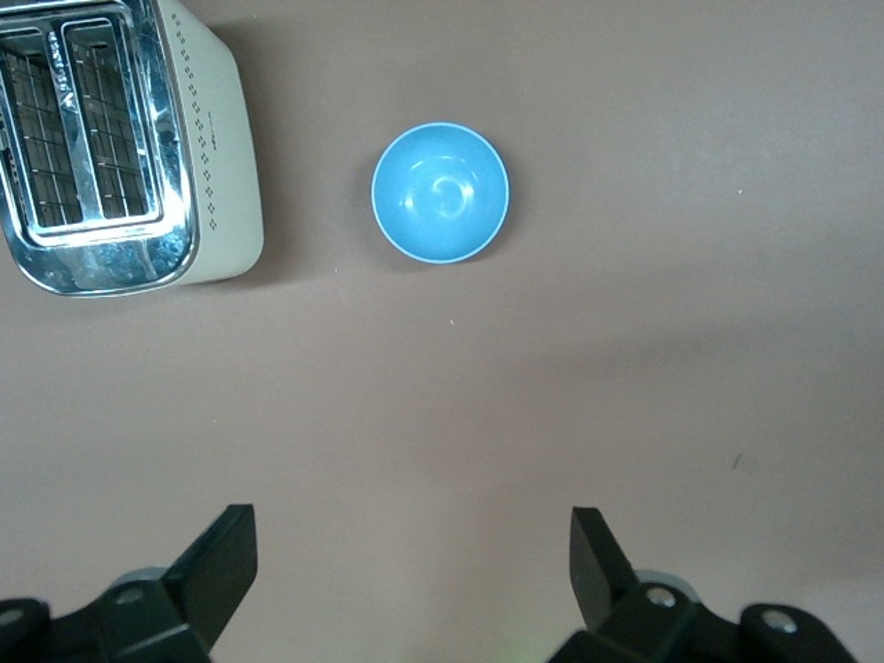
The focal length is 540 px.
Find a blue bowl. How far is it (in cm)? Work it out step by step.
Location: (439, 187)
Endpoints: (440, 123), (440, 263)
Size in the image = 263 − 123 = 140 px
True size ≈ 13.9 cm
Depth = focal length × true size / size in the image = 540 × 13.9 / 140 = 53.6 cm
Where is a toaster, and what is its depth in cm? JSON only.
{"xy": [130, 194], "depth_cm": 42.5}
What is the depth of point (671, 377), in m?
0.608
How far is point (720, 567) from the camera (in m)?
0.649
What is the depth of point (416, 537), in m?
0.643
